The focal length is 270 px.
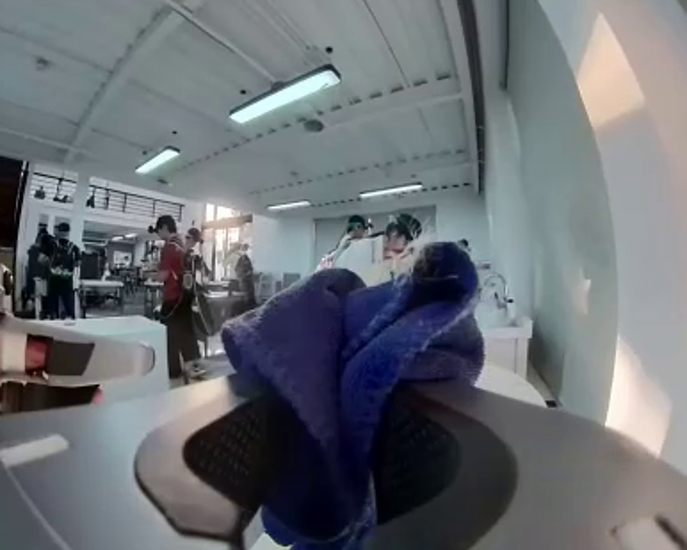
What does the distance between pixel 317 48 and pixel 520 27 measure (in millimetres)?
1548

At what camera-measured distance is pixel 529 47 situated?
971 mm

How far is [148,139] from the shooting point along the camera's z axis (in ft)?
9.53

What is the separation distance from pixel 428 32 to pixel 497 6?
0.69 meters

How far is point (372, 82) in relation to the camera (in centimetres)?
222.7

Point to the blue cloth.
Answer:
(358, 362)

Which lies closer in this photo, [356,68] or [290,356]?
[290,356]

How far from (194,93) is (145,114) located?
836 mm

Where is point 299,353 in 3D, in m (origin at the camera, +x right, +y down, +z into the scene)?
(-0.014, 0.026, 0.086)

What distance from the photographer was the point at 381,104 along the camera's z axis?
2464 mm

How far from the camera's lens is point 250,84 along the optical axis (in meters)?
2.15

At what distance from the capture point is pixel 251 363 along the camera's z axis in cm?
8.3

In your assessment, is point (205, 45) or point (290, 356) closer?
point (290, 356)

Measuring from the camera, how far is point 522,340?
114.9 cm

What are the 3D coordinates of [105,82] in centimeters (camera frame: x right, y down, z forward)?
(-239.9, -184.5, 170.5)

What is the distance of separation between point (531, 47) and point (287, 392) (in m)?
1.80

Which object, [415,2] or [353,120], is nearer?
[415,2]

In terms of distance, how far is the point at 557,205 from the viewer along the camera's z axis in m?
1.12
